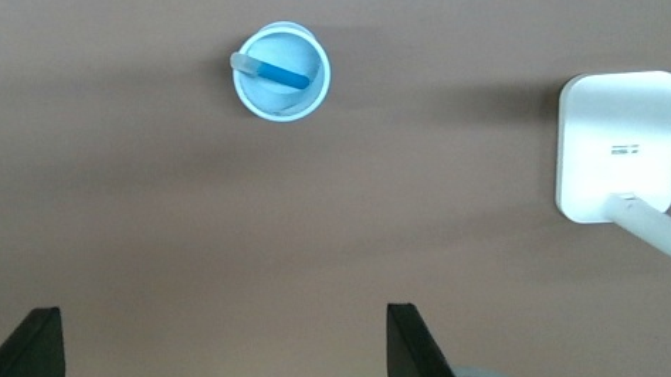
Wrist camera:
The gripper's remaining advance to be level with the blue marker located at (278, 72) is 16.0 inches.
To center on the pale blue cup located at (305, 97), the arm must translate right.
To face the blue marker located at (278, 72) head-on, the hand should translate 1.3 inches to the right and 2.2 inches up.
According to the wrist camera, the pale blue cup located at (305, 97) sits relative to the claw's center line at 1.2 inches up.
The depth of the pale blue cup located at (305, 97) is 22.2 inches.
